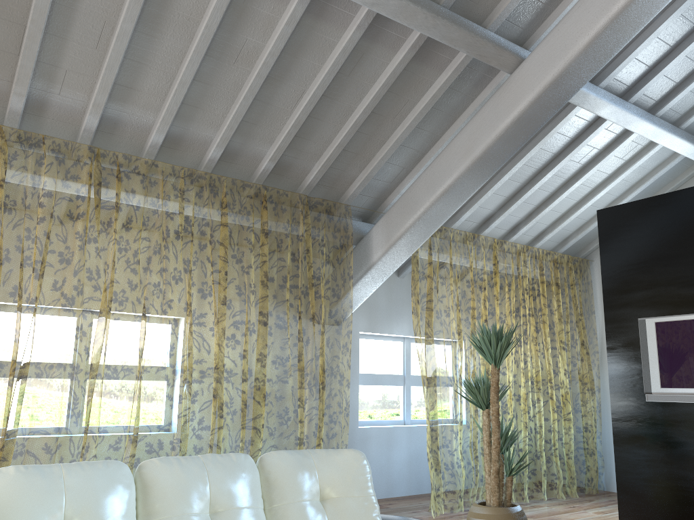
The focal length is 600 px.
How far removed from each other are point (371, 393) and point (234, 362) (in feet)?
13.1

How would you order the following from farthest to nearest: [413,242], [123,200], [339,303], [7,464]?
1. [7,464]
2. [339,303]
3. [123,200]
4. [413,242]

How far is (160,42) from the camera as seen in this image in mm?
3591

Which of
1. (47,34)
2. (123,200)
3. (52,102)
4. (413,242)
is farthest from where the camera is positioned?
(123,200)

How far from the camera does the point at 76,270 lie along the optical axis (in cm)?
914

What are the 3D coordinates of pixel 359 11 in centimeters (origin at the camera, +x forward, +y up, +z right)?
(374, 155, 8)

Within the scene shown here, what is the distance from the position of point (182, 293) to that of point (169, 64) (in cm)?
635

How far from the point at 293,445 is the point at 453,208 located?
20.1ft

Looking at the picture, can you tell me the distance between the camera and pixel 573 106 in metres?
4.90

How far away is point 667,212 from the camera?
15.5 feet

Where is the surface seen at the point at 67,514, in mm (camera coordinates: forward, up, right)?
(1835, -777, -854)

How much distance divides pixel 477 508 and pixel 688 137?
12.4ft

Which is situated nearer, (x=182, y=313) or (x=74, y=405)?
(x=74, y=405)

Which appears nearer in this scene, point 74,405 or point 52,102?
point 52,102

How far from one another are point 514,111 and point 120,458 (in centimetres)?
739

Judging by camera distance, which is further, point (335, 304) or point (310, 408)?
point (335, 304)

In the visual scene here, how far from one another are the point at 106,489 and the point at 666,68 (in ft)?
16.1

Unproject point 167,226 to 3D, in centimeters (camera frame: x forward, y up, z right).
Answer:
(978, 55, -293)

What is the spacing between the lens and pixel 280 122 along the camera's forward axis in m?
4.34

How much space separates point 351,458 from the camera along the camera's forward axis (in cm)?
252

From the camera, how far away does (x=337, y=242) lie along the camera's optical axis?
34.9ft

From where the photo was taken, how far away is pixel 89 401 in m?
16.8

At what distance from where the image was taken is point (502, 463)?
14.2 ft
